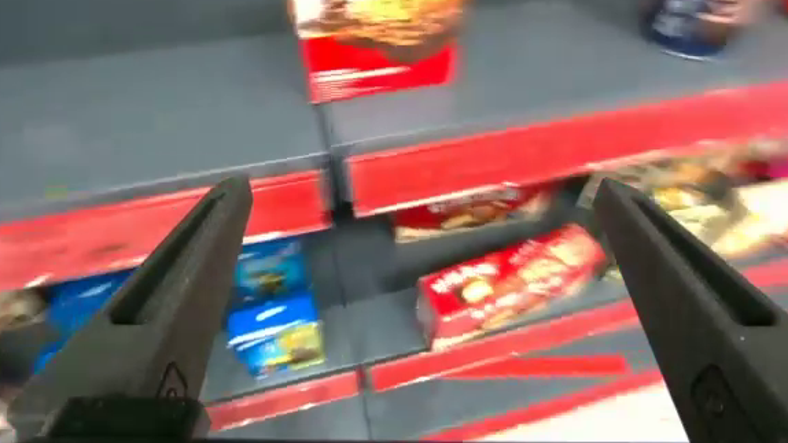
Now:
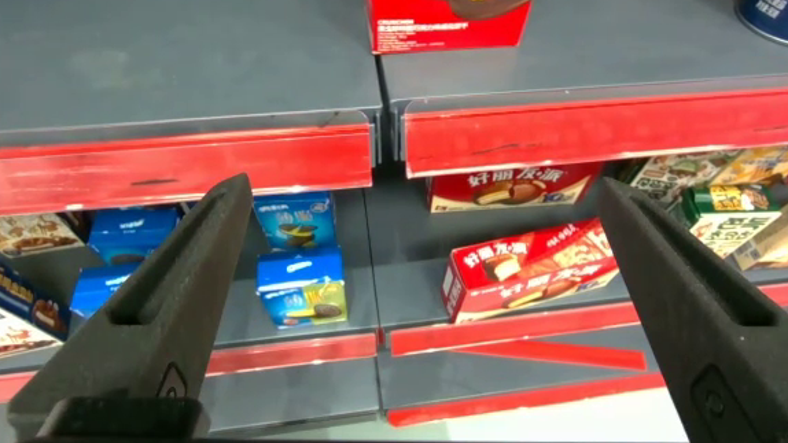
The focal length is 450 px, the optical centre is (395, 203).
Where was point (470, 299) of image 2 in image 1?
[444, 325]
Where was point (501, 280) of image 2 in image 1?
[471, 302]
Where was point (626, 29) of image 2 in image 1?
[546, 58]
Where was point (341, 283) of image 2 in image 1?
[313, 325]
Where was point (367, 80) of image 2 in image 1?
[310, 128]
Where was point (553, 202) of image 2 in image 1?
[514, 220]
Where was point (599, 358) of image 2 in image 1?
[581, 367]
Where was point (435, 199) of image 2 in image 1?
[400, 230]
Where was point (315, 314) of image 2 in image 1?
[292, 360]
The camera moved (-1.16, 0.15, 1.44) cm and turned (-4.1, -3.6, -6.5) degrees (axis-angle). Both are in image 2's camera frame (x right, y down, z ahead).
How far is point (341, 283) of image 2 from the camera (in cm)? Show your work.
Same point in image 1: (313, 325)
Lens distortion: small
With the camera's turn undone = (313, 325) rotated by (4.1, 3.6, 6.5) degrees = (332, 282)
Disparity in x = 332 − 341 = -9 px, too small to triangulate
Depth ≈ 53.9 cm
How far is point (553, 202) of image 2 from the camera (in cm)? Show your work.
Same point in image 1: (514, 220)
Lens distortion: small
With the camera's turn undone = (514, 220) rotated by (4.1, 3.6, 6.5) degrees = (544, 203)
Disparity in x = 544 − 553 = -9 px, too small to triangulate
Depth ≈ 75.9 cm
